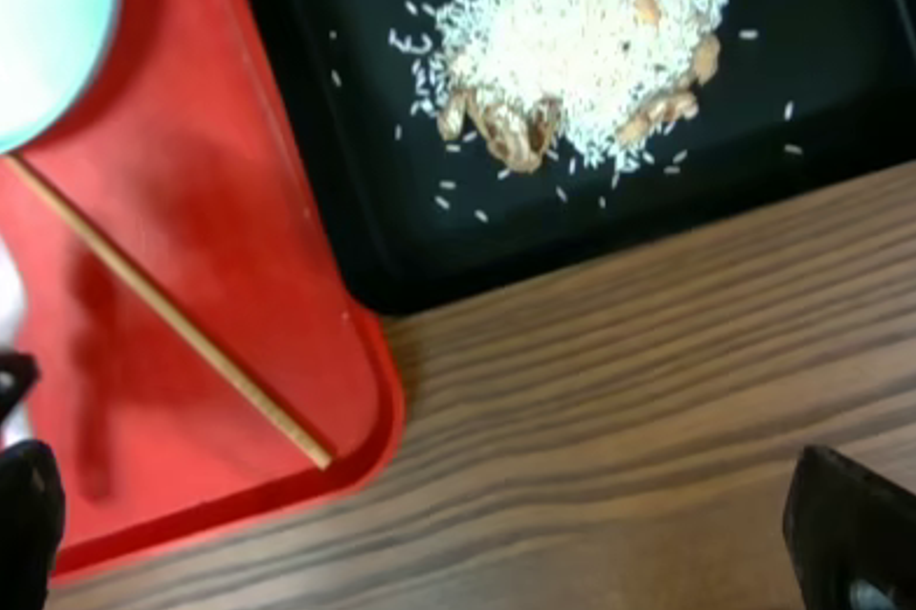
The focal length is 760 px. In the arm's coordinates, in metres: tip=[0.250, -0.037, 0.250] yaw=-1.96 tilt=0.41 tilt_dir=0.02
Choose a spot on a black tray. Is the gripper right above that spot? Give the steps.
Black tray: pixel (879, 50)
Going straight down, the gripper lands at: (521, 248)
Error right in the image ≈ 0.148 m
Error up in the image ≈ 0.087 m
Image right, in the arm's axes = (cos(yaw), sin(yaw)) = (cos(-1.96), sin(-1.96)) = (-0.379, -0.925)
Image up, in the arm's axes = (-sin(yaw), cos(yaw)) = (0.925, -0.379)
Move = error right × image right + error up × image up = 0.148 × (-0.379, -0.925) + 0.087 × (0.925, -0.379) = (0.024, -0.170) m
Target = tip + move = (0.250, -0.037) + (0.024, -0.170) = (0.274, -0.207) m
Distance to move = √(0.024² + (-0.170)²) = 0.172 m
Lined up (within 0.02 m)? 0.172 ≥ 0.02, so no
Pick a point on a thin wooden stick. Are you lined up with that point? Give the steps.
Thin wooden stick: pixel (99, 244)
Going straight down, the gripper lands at: (521, 248)
Error right in the image ≈ -0.219 m
Error up in the image ≈ -0.003 m
Image right, in the arm's axes = (cos(yaw), sin(yaw)) = (cos(-1.96), sin(-1.96)) = (-0.379, -0.925)
Image up, in the arm's axes = (-sin(yaw), cos(yaw)) = (0.925, -0.379)
Move = error right × image right + error up × image up = -0.219 × (-0.379, -0.925) + (-0.003) × (0.925, -0.379) = (0.080, 0.204) m
Target = tip + move = (0.250, -0.037) + (0.080, 0.204) = (0.330, 0.167) m
Distance to move = √(0.080² + 0.204²) = 0.219 m
Lined up (within 0.02 m)? 0.219 ≥ 0.02, so no
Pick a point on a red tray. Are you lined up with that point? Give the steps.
Red tray: pixel (174, 160)
Going straight down, the gripper lands at: (521, 248)
Error right in the image ≈ -0.175 m
Error up in the image ≈ 0.040 m
Image right, in the arm's axes = (cos(yaw), sin(yaw)) = (cos(-1.96), sin(-1.96)) = (-0.379, -0.925)
Image up, in the arm's axes = (-sin(yaw), cos(yaw)) = (0.925, -0.379)
Move = error right × image right + error up × image up = -0.175 × (-0.379, -0.925) + 0.040 × (0.925, -0.379) = (0.103, 0.147) m
Target = tip + move = (0.250, -0.037) + (0.103, 0.147) = (0.353, 0.110) m
Distance to move = √(0.103² + 0.147²) = 0.179 m
Lined up (within 0.02 m)? 0.179 ≥ 0.02, so no
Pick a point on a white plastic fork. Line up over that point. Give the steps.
White plastic fork: pixel (1, 279)
Going straight down, the gripper lands at: (521, 248)
Error right in the image ≈ -0.277 m
Error up in the image ≈ -0.024 m
Image right, in the arm's axes = (cos(yaw), sin(yaw)) = (cos(-1.96), sin(-1.96)) = (-0.379, -0.925)
Image up, in the arm's axes = (-sin(yaw), cos(yaw)) = (0.925, -0.379)
Move = error right × image right + error up × image up = -0.277 × (-0.379, -0.925) + (-0.024) × (0.925, -0.379) = (0.083, 0.265) m
Target = tip + move = (0.250, -0.037) + (0.083, 0.265) = (0.333, 0.228) m
Distance to move = √(0.083² + 0.265²) = 0.278 m
Lined up before the move (within 0.02 m)? 0.278 ≥ 0.02, so no
